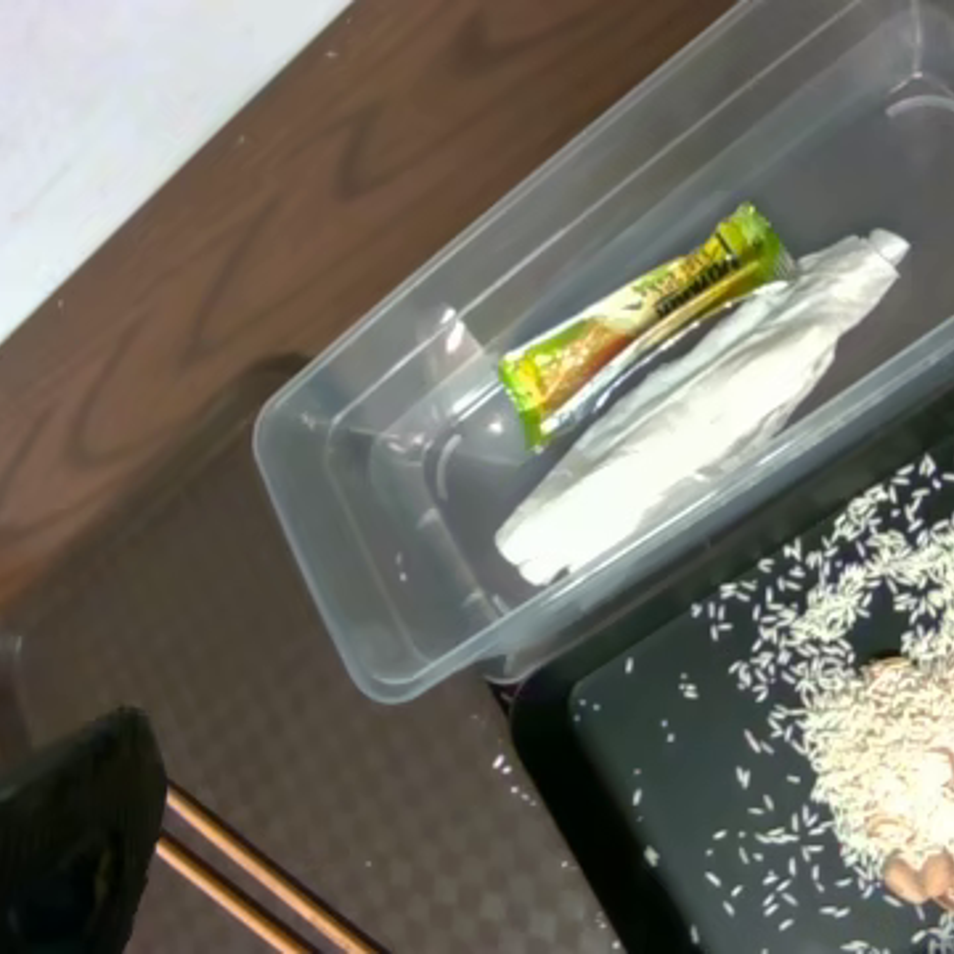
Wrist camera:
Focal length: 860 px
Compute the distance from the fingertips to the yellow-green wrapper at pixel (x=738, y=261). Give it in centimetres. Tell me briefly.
The yellow-green wrapper is 29.3 centimetres away.
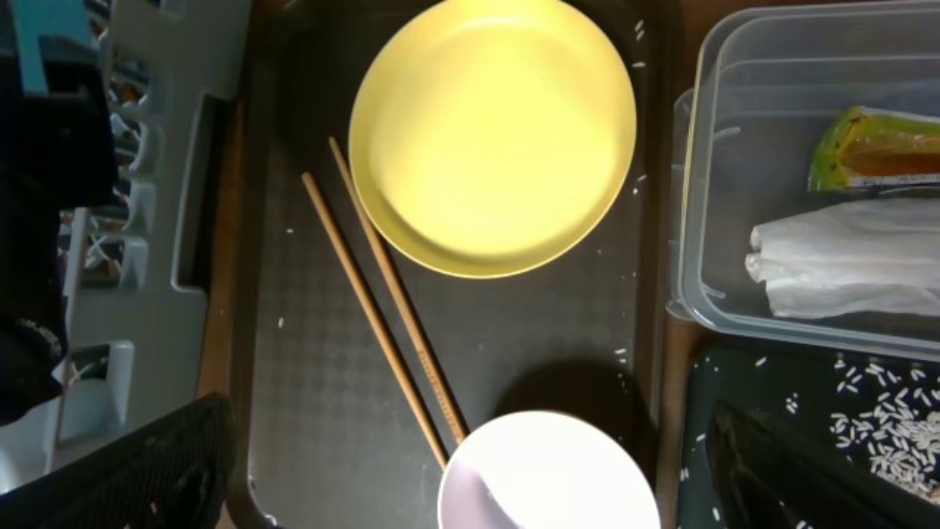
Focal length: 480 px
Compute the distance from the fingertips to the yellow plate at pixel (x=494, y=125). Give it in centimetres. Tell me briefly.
The yellow plate is 25.7 centimetres away.
